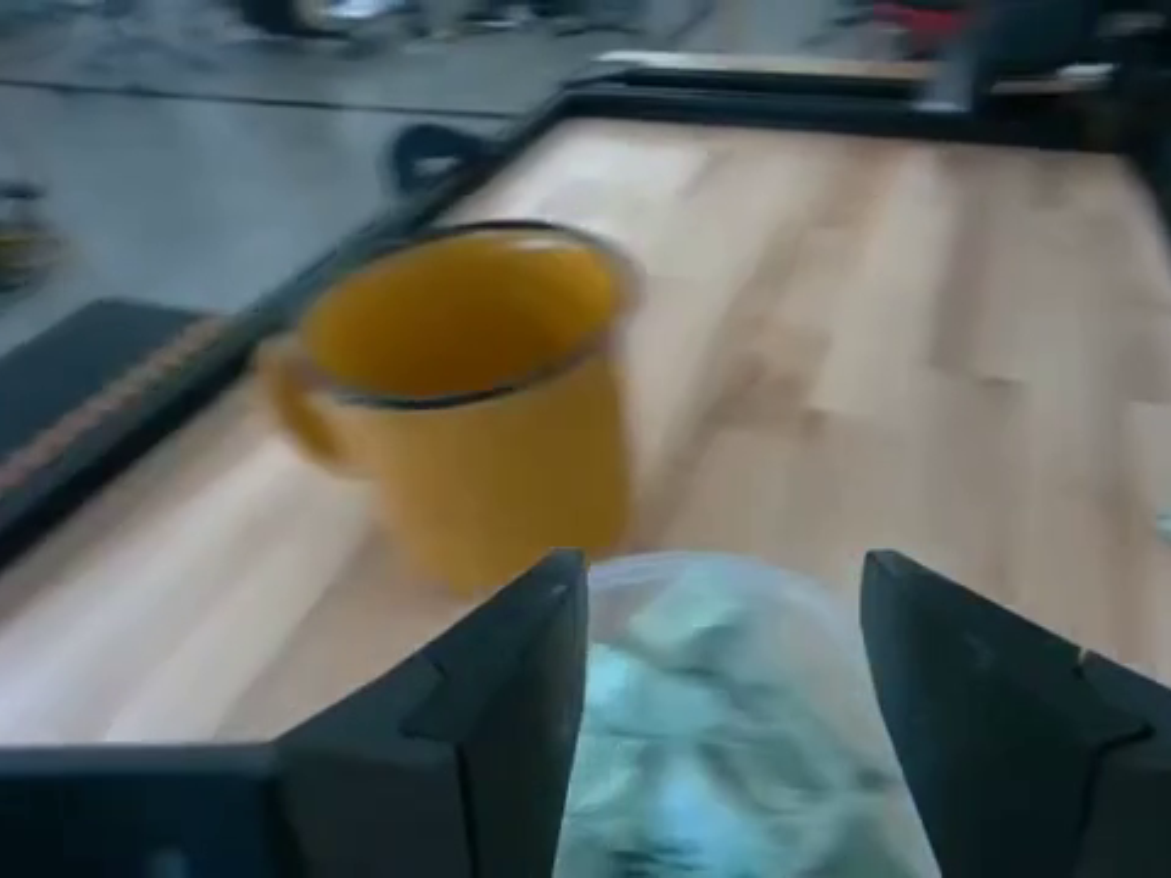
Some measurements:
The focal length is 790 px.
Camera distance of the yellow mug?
It's 30.5 centimeters away.
